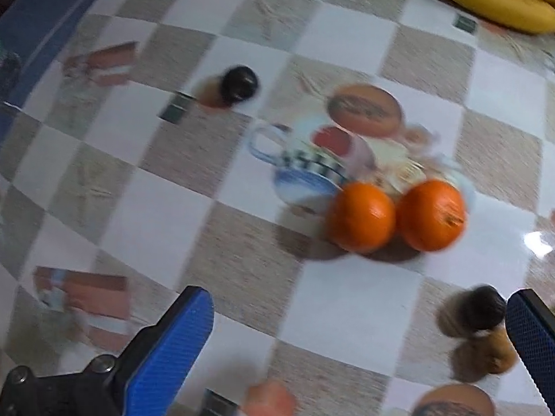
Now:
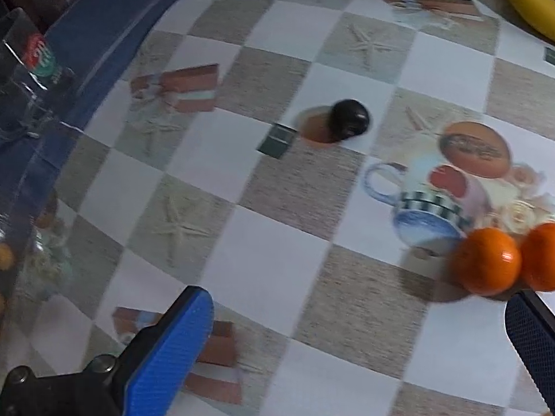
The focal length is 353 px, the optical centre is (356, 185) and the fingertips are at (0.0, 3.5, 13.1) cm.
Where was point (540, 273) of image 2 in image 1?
[416, 231]
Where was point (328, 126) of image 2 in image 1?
[220, 91]
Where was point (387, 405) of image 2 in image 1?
[264, 364]
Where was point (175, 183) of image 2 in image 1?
[90, 150]
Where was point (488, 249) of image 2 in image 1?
[354, 203]
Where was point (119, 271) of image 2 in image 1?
[41, 234]
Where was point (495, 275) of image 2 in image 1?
[364, 231]
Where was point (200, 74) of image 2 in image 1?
[120, 51]
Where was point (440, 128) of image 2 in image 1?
[330, 91]
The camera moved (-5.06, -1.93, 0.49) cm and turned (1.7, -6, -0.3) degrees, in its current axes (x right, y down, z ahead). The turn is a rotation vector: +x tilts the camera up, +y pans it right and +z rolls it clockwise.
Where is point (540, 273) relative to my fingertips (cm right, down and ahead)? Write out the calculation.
Match in image 1: (416, 231)
Lens distortion: too large to triangulate
Depth ≈ 16.8 cm
Right of the camera ≈ 10.0 cm
Down from the camera ≈ 4.8 cm
From the fingertips = (right, down, depth) − fingertips = (10.0, 4.8, 16.8) − (0.0, 3.5, 13.1) = (10.0, 1.3, 3.7) cm
Is that point where the fingertips would close? no
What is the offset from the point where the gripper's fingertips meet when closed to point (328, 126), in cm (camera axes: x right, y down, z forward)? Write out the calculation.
Match in image 1: (220, 91)
Lens distortion: too large to triangulate
Depth ≈ 22.3 cm
Right of the camera = (x − centre x) × depth / focal length = (328 − 356) × 22.3 / 353 = -1.8 cm
Down from the camera = (y − centre y) × depth / focal length = (126 − 185) × 22.3 / 353 = -3.7 cm
From the fingertips = (right, down, depth) − fingertips = (-1.8, -3.7, 22.3) − (0.0, 3.5, 13.1) = (-1.8, -7.2, 9.2) cm
Is that point where the fingertips would close? no
